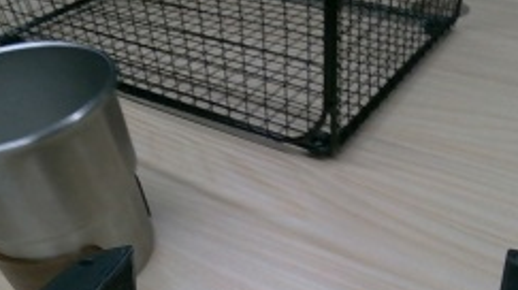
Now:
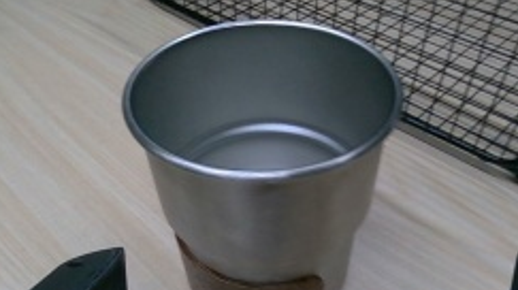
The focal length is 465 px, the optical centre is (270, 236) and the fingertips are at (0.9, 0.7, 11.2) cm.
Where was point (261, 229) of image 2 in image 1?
[30, 202]
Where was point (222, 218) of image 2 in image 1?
out of view
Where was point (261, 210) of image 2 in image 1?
[22, 182]
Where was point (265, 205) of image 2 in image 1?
[24, 177]
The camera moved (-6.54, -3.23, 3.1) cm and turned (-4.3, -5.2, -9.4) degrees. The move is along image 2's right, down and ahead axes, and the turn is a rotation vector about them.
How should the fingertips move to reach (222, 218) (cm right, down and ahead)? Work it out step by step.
In image 1: out of view, so can't triangulate
Depth by eye ≈ 12.6 cm
Right of the camera = (x - centre x) · depth / focal length = (222 - 270) · 12.6 / 465 = -1.3 cm
Down from the camera = (y - centre y) · depth / focal length = (218 - 236) · 12.6 / 465 = -0.5 cm
From the fingertips = (right, down, depth) - fingertips = (-1.3, -0.5, 12.6) - (0.9, 0.7, 11.2) = (-2.2, -1.2, 1.4) cm
Between the fingers? no
